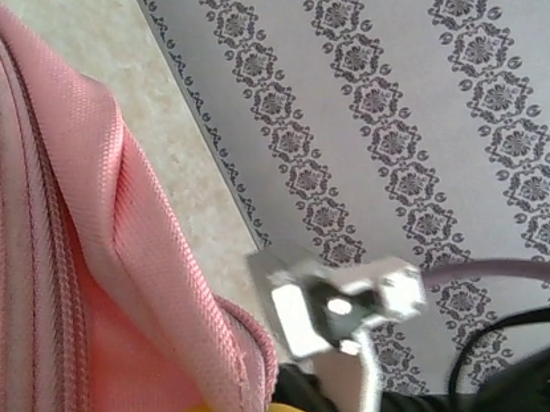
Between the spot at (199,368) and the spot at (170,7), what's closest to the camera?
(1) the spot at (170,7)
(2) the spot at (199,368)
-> (2) the spot at (199,368)
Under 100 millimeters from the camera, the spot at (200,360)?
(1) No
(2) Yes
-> (2) Yes
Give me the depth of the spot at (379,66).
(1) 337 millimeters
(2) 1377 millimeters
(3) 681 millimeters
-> (3) 681 millimeters
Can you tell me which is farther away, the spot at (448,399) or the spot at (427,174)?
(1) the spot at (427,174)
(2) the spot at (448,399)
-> (1) the spot at (427,174)
